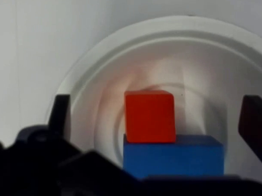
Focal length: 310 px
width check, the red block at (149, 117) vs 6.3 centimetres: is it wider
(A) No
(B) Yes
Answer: A
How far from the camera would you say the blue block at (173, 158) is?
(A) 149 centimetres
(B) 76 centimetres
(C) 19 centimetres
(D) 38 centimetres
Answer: C
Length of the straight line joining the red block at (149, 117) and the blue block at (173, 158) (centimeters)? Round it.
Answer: 3 centimetres
